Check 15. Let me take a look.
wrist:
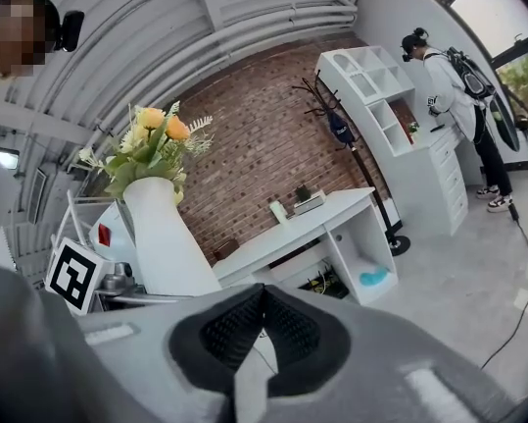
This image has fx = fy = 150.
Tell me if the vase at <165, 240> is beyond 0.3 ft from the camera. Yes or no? yes
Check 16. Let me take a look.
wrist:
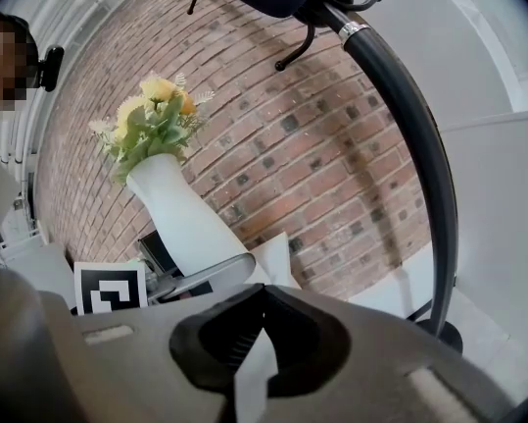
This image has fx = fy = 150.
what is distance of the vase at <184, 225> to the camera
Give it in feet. 0.5
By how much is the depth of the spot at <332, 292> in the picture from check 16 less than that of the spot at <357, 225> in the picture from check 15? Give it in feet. 2.0
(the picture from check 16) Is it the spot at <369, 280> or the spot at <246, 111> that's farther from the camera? spot at <369, 280>
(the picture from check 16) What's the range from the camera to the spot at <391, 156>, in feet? 1.2
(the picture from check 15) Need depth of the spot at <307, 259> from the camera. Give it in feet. 4.2
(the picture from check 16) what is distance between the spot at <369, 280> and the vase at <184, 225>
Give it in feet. 2.0
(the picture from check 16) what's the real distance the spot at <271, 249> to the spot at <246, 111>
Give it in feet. 1.2
